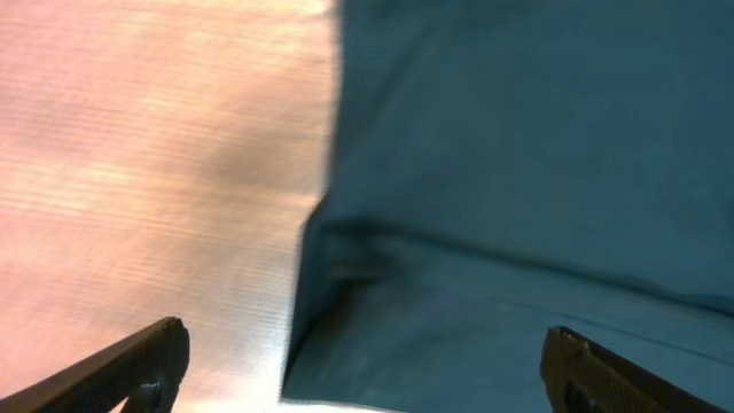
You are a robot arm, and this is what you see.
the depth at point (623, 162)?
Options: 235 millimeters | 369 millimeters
235 millimeters
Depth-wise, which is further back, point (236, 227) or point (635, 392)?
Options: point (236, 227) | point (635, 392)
point (236, 227)
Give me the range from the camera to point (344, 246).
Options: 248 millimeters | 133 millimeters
248 millimeters
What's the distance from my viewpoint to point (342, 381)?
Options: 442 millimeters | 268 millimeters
268 millimeters
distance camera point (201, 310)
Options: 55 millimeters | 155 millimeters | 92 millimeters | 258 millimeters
258 millimeters
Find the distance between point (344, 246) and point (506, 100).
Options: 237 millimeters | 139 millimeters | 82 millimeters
139 millimeters
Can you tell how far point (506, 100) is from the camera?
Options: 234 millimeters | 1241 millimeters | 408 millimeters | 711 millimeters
234 millimeters
